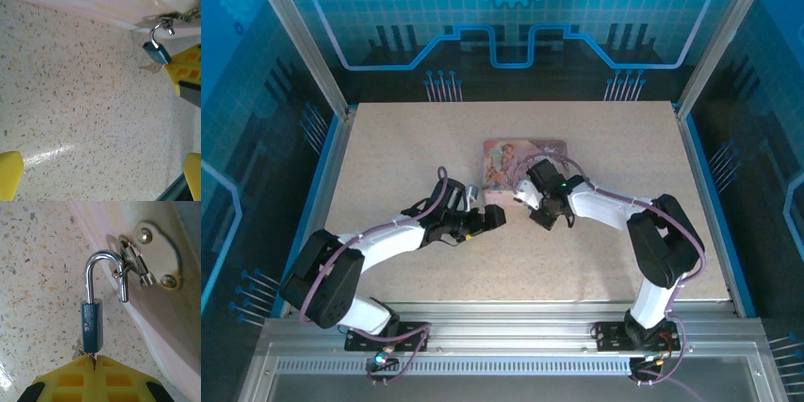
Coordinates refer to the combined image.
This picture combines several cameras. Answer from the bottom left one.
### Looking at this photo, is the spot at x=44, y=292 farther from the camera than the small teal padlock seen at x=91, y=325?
yes

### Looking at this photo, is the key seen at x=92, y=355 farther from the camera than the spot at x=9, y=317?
no

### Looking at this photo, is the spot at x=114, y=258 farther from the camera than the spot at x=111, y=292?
no

